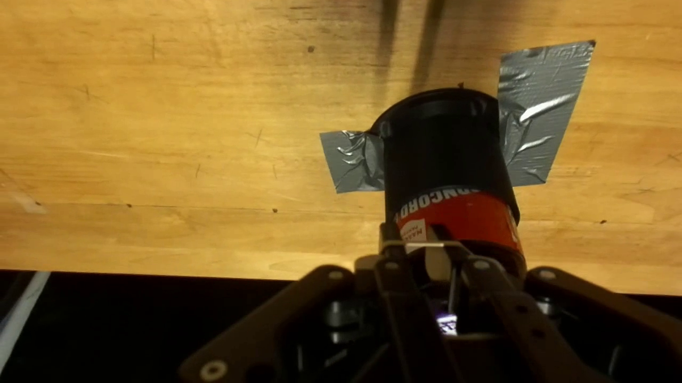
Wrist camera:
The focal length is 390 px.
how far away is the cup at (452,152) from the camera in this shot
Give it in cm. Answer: 22.8 cm
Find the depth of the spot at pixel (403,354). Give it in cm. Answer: 7.9 cm
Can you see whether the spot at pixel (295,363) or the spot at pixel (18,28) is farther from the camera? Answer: the spot at pixel (18,28)
